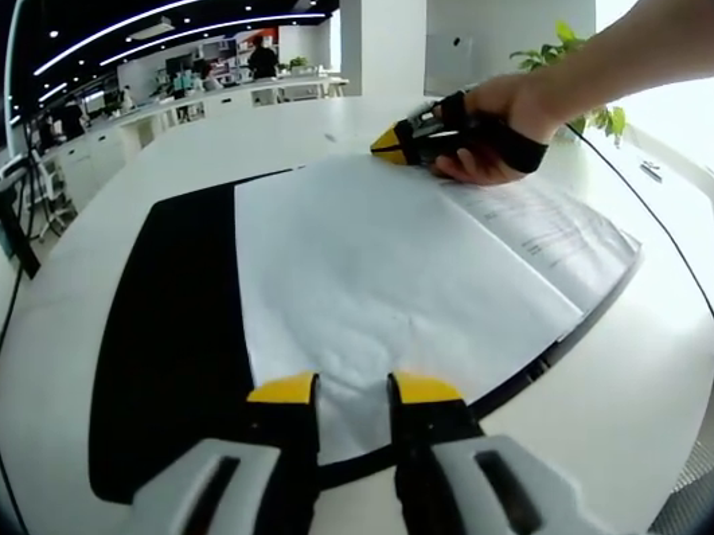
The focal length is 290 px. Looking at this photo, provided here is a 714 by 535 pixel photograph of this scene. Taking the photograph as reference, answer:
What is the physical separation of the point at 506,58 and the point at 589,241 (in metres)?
3.027

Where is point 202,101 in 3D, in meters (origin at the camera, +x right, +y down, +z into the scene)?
(-1.210, -1.272, 1.687)

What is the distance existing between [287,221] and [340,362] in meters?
0.141

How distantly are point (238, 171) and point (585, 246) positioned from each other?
15.88 inches

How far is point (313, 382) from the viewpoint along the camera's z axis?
10.4cm

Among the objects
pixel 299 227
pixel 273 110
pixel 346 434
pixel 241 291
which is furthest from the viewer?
pixel 273 110

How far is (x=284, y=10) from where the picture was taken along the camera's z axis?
4.195 metres

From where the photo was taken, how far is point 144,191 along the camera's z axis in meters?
0.315

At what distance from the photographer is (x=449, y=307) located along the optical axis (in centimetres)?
15.5

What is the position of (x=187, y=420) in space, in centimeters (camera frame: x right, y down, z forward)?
(-8.0, 7.5, 10.4)

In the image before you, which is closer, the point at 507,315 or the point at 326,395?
the point at 326,395

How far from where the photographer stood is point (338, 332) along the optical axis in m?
0.146

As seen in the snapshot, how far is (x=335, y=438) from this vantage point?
10.4 cm

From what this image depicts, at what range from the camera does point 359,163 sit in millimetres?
318

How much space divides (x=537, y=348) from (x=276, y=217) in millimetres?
220

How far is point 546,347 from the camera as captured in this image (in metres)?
0.127

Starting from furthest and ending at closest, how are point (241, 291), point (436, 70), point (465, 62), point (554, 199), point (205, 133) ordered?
point (436, 70), point (465, 62), point (205, 133), point (554, 199), point (241, 291)

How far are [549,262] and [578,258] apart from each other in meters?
0.036

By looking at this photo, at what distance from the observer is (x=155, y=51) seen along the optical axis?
11.276 feet

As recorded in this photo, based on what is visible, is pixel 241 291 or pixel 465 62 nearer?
pixel 241 291

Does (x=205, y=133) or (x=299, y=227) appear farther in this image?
(x=205, y=133)

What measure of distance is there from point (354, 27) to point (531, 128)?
293.3cm

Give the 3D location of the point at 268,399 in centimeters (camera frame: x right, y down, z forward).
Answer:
(-3.0, 4.6, 8.7)
